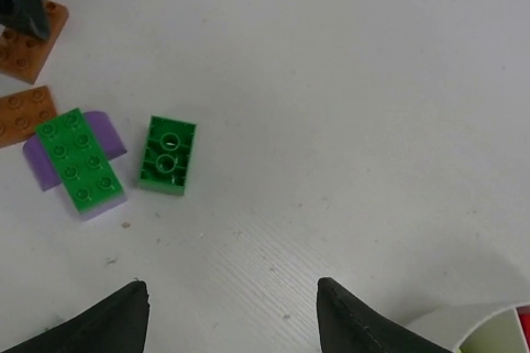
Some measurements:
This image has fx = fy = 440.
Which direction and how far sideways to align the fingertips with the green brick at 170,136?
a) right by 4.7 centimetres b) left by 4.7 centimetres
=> b
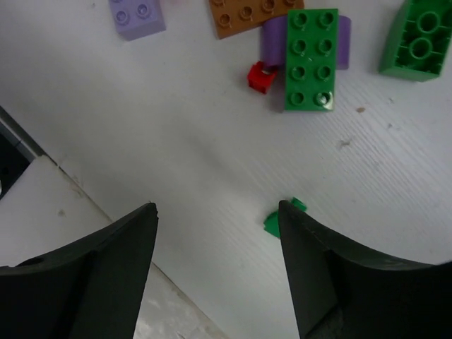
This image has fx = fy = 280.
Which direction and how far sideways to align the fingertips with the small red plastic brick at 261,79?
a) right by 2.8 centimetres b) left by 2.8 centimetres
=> a
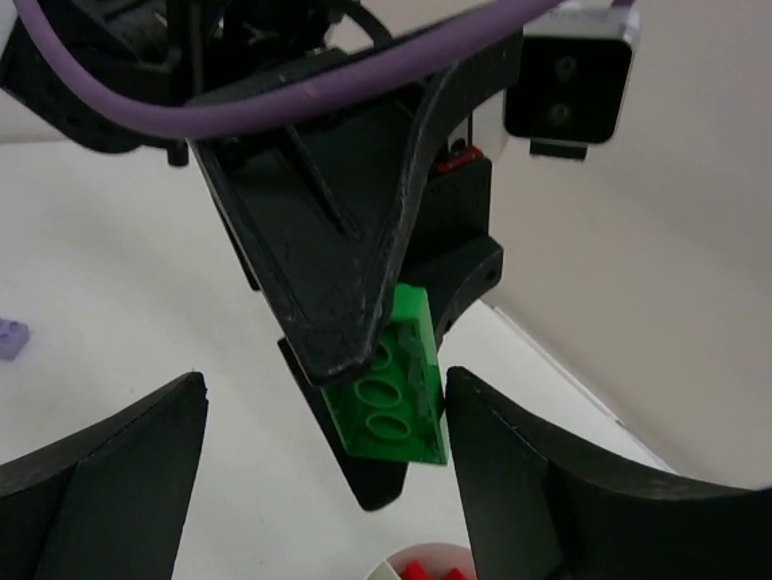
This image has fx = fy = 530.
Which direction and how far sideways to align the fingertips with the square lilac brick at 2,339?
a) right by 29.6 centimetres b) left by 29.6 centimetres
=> b
